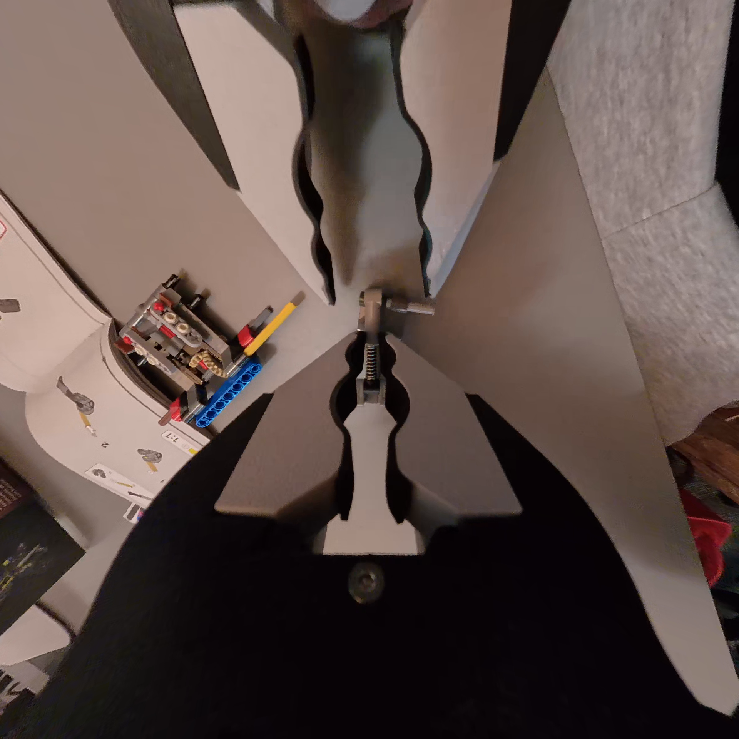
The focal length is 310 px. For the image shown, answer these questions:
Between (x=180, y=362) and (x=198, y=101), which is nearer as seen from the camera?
(x=198, y=101)

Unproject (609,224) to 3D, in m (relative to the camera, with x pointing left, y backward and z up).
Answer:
(-0.157, -0.204, 0.095)

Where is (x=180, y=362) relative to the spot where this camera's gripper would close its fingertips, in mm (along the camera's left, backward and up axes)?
(115, -37, -10)

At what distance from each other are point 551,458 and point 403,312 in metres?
0.13

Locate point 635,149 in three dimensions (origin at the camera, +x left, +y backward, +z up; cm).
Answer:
(-15.7, -18.3, 13.0)

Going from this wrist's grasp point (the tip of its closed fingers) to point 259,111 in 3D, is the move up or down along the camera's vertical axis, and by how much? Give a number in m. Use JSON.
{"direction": "up", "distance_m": 0.055}

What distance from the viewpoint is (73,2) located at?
5.53 inches

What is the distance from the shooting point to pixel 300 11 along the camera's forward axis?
0.13 metres

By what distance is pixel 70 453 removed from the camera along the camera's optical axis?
21.7 centimetres

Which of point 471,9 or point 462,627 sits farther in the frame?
point 471,9

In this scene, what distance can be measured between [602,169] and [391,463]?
0.23 m

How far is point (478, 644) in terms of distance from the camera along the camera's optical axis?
43mm

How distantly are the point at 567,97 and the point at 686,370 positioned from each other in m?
0.21

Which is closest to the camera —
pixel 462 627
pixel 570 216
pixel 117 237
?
pixel 462 627

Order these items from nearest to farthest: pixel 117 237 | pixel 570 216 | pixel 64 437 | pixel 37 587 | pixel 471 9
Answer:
pixel 471 9 → pixel 570 216 → pixel 117 237 → pixel 64 437 → pixel 37 587

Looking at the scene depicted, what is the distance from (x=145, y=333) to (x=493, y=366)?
19.8 centimetres

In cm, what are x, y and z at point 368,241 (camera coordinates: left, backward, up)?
(0.0, -16.3, 6.7)

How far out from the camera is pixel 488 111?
83 millimetres

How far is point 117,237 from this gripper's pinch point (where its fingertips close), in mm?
159

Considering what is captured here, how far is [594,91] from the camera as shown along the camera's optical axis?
0.583ft

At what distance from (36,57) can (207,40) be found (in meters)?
0.16

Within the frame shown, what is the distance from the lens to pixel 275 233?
0.11 m

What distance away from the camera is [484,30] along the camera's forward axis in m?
0.07

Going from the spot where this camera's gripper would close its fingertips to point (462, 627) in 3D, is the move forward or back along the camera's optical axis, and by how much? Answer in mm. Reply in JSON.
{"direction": "back", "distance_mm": 108}

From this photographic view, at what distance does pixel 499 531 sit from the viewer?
61 mm

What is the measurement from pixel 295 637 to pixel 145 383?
0.20 meters

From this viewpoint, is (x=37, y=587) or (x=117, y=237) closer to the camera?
(x=117, y=237)
